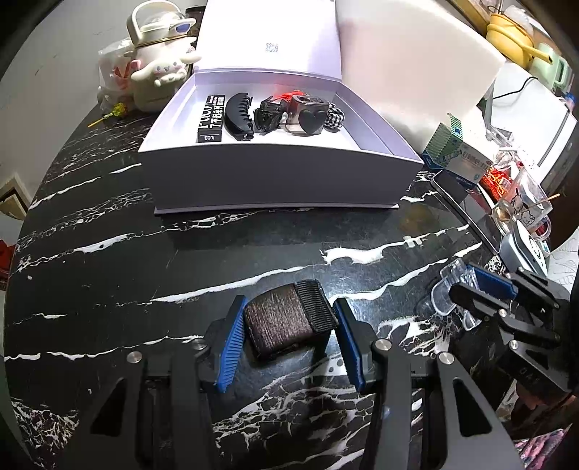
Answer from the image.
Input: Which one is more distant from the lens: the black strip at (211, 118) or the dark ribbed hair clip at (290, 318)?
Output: black strip
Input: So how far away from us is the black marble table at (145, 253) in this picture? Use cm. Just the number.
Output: 13.4
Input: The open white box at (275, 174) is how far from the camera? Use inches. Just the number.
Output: 5.8
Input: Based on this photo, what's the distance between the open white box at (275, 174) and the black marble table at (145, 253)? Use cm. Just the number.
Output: 10.8
